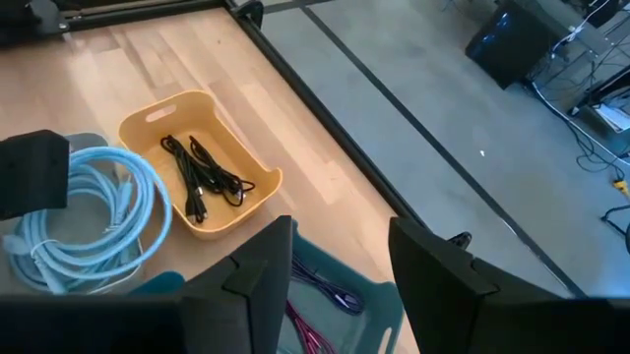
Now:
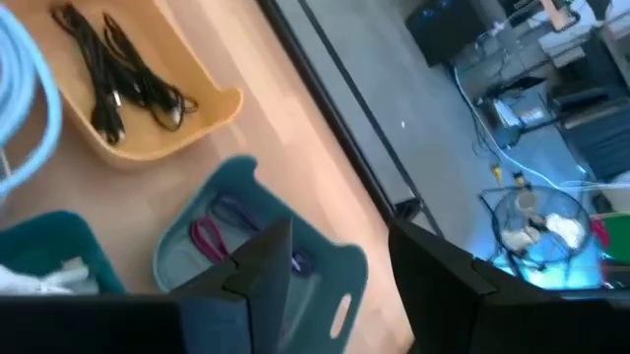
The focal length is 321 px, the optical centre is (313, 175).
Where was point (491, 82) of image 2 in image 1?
[584, 87]
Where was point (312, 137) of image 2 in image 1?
[353, 192]
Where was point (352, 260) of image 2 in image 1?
[390, 296]
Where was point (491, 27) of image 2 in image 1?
[568, 33]
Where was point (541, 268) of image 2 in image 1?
out of view
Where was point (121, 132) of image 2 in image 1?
[204, 212]
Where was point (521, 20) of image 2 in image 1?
[607, 16]
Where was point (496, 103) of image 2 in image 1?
[599, 109]
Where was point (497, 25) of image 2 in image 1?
[574, 29]
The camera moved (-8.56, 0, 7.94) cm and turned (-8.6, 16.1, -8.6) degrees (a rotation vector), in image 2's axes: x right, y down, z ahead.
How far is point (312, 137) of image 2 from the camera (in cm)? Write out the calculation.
In image 1: (353, 192)
Lens distortion: small
With the camera's turn undone = (353, 192) rotated by (8.6, -16.1, 8.6) degrees = (263, 143)
Shift in x = 263 − 312 = -49 px
Pixels from centre = 263 − 313 = -50 px
Depth = (focal length × move right − pixels from centre × move ahead) / shift = (321 × (-8.56) − (-50) × 7.94) / (-49) = (-2747.76 − (-397)) / (-49) = -2350.76 / (-49) = 48.0 cm
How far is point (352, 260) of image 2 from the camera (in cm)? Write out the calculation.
In image 1: (390, 296)
Lens distortion: small
With the camera's turn undone = (390, 296) rotated by (8.6, -16.1, 8.6) degrees = (283, 245)
Shift in x = 283 − 352 = -69 px
Pixels from centre = 283 − 313 = -30 px
Depth = (focal length × move right − pixels from centre × move ahead) / shift = (321 × (-8.56) − (-30) × 7.94) / (-69) = (-2747.76 − (-238.2)) / (-69) = -2509.56 / (-69) = 36.4 cm
